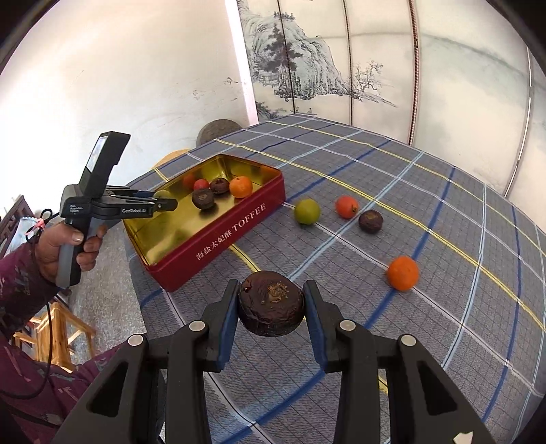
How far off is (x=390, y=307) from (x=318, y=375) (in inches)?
4.07

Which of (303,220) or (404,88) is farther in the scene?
(404,88)

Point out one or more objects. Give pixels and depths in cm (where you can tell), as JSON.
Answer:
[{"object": "orange", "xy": [403, 273], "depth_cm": 18.7}, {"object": "green fruit", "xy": [307, 212], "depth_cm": 27.3}, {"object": "red tomato", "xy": [345, 206], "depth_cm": 27.9}, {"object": "red-sided tin", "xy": [225, 232], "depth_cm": 26.6}, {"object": "dark brown fruit", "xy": [270, 302], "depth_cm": 10.3}, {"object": "wooden stool", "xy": [58, 328]}]

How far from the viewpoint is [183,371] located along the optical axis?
5.1 centimetres

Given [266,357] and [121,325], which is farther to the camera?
[121,325]

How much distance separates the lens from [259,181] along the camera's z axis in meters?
0.370

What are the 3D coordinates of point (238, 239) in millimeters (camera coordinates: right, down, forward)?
(-46, 9, 290)

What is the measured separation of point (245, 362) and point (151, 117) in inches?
70.04

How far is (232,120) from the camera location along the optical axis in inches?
68.32

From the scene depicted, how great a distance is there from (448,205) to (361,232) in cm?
20.9

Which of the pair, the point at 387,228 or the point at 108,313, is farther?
the point at 108,313

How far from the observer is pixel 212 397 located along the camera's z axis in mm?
143

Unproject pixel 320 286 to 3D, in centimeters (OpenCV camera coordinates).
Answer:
(5.3, 5.9, 22.3)

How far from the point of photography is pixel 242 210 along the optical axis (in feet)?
0.894

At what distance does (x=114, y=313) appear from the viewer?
0.904 meters

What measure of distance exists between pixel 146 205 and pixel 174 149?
5.400ft

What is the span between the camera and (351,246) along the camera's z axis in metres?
0.256

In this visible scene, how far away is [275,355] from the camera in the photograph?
17.3 centimetres
